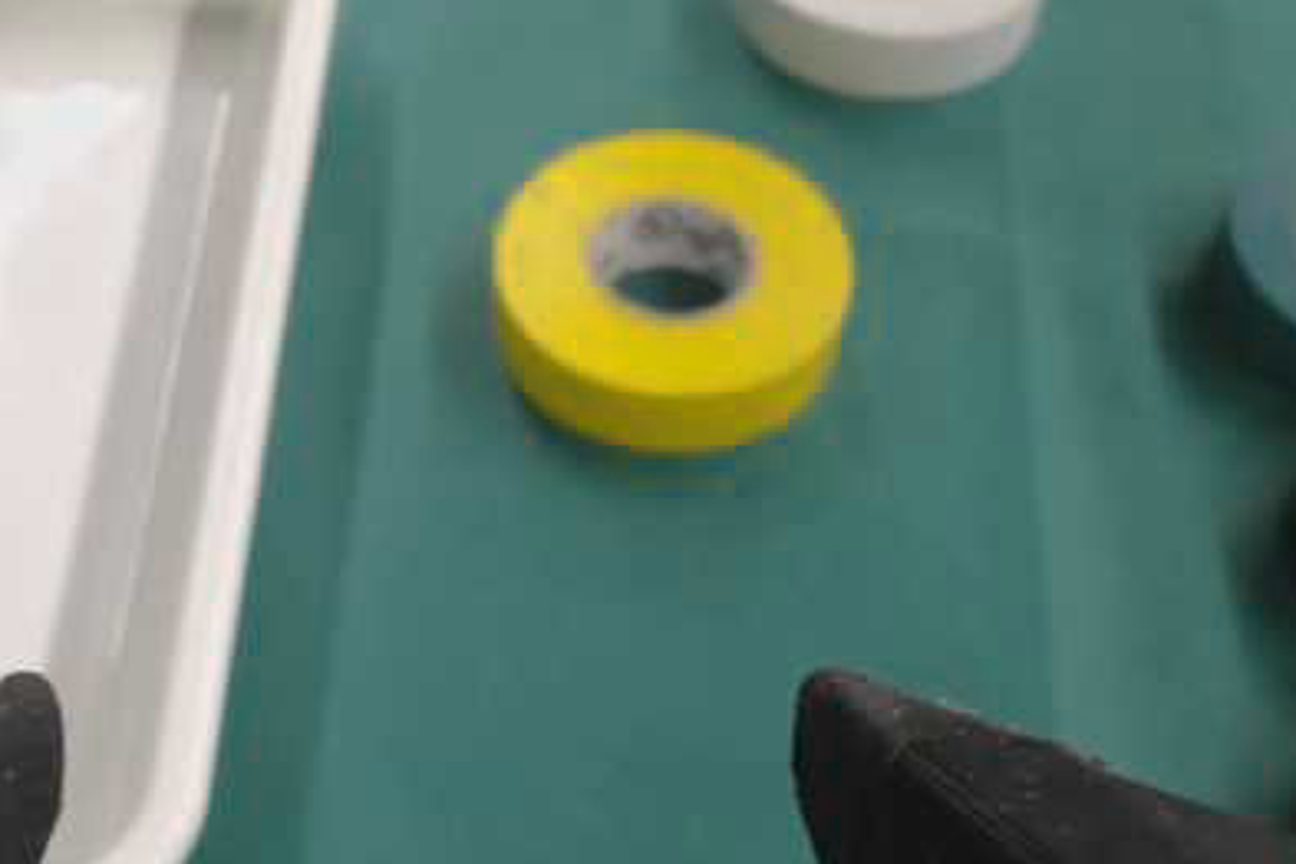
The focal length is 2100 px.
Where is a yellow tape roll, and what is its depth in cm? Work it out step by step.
Pixel: (671, 268)
Edge pixels: (496, 291), (852, 291)
Size in pixels = 852 - 496 = 356 px
Actual size: about 7.3 cm
Depth = focal length * actual size / size in pixels = 2100 * 7.3 / 356 = 43.1 cm
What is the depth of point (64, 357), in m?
0.447
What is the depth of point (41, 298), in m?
0.457
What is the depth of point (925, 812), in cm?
12.8
